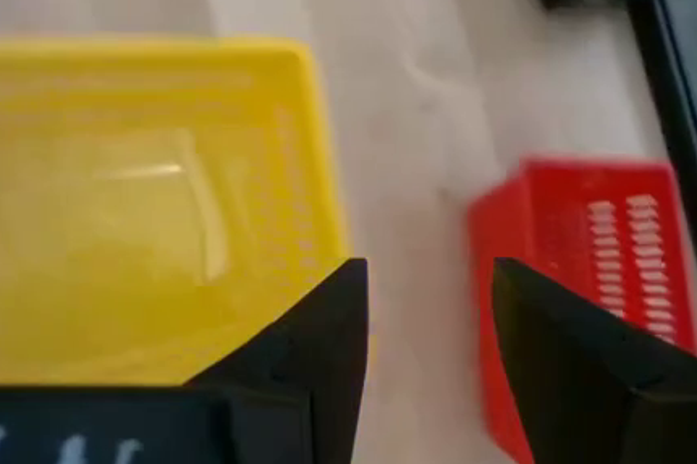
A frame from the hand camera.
Query: Sideways, where's the red basket located at <579, 217> compared to the fingertips? Roughly is fine.
Result: Right: 11 centimeters.
Query: Please estimate how far the yellow basket located at <102, 225> lies ahead of the gripper tips along its pointing axis. Roughly is fine.
Result: 8 centimeters.
Query: Lateral offset, tool tip to the yellow basket located at <102, 225>? Roughly is fine.
Result: Left: 11 centimeters.
